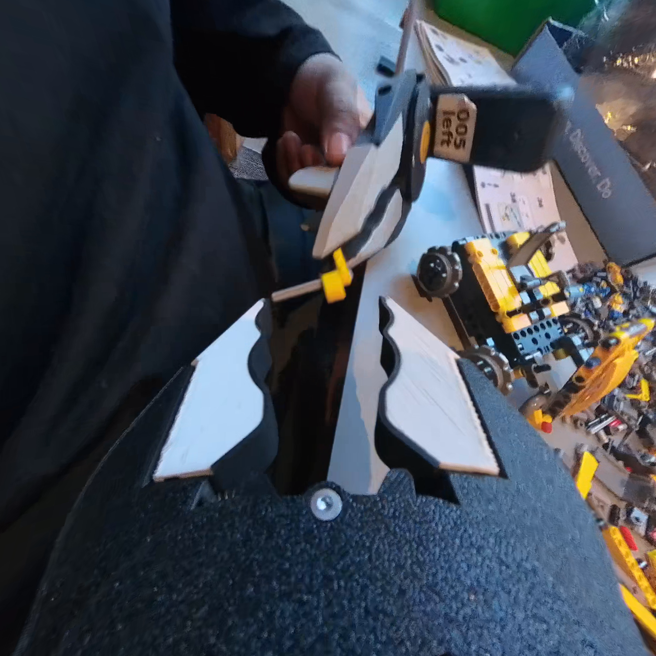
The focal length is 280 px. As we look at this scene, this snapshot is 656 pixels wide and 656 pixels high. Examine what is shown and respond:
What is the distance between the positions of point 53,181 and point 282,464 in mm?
160

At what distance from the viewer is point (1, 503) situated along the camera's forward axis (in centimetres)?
9.1

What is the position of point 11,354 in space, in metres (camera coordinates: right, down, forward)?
(-0.100, 0.008, 0.087)

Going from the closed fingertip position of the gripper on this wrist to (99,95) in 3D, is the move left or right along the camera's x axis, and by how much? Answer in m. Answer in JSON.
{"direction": "left", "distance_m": 0.077}

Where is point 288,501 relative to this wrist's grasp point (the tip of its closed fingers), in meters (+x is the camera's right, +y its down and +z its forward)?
(-0.007, 0.047, -0.101)

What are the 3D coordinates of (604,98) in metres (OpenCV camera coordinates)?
(0.338, -0.280, 0.336)

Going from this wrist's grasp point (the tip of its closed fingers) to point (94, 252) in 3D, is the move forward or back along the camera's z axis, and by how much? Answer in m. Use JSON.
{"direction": "back", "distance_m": 0.049}

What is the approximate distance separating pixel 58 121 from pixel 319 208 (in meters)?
0.162

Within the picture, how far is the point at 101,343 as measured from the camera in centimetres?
10.9

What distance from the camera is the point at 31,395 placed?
9.5cm

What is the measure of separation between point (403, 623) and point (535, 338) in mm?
226

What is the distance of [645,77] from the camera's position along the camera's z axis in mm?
320

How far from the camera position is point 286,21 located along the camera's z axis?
0.200 metres

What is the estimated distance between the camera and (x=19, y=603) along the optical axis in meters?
0.098

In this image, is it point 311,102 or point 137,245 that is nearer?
point 137,245

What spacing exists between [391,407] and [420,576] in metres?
0.038

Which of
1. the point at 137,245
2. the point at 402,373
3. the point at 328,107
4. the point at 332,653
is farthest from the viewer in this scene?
the point at 328,107

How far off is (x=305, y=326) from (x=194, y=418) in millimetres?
124

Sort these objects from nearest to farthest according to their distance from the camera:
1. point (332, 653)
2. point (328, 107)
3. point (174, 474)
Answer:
1. point (332, 653)
2. point (174, 474)
3. point (328, 107)

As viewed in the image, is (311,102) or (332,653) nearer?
(332,653)

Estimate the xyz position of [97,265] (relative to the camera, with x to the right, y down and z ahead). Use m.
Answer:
(-0.088, -0.024, 0.105)

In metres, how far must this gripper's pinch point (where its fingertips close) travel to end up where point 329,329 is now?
0.047

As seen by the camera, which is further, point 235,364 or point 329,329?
point 329,329

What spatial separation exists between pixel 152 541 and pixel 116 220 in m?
0.112

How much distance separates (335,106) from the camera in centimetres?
17.6

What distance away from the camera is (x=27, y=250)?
83 millimetres

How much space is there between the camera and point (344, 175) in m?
0.141
